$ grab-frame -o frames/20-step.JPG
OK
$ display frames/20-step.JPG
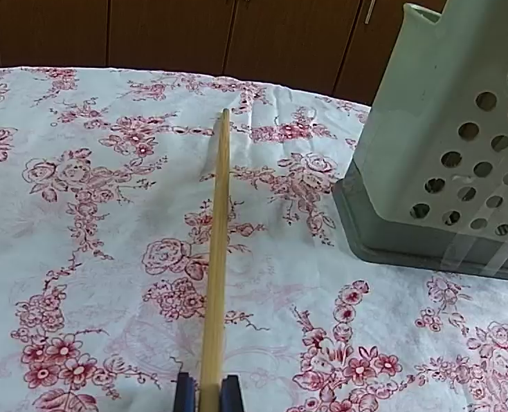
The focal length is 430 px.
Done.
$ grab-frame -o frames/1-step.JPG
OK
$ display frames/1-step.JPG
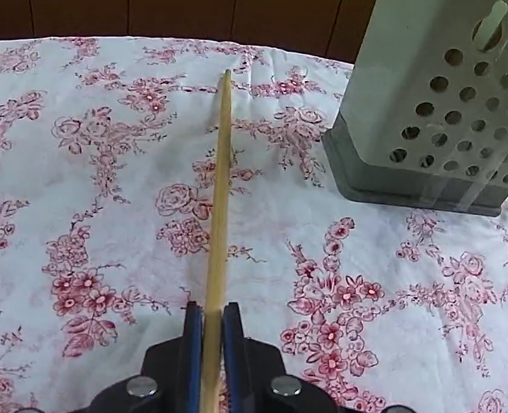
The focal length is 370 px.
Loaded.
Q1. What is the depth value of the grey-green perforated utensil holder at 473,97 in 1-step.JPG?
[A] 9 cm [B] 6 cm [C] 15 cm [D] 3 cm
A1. [C]

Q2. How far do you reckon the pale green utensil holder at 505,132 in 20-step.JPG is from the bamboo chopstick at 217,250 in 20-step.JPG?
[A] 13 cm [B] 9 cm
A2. [A]

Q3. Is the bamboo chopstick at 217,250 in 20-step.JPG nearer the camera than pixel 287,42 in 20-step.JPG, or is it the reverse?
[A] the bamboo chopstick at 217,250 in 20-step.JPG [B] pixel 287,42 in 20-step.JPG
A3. [A]

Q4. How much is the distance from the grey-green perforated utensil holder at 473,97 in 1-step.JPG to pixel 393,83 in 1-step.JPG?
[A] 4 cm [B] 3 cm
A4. [A]

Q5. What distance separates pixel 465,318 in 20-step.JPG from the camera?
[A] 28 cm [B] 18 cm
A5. [B]

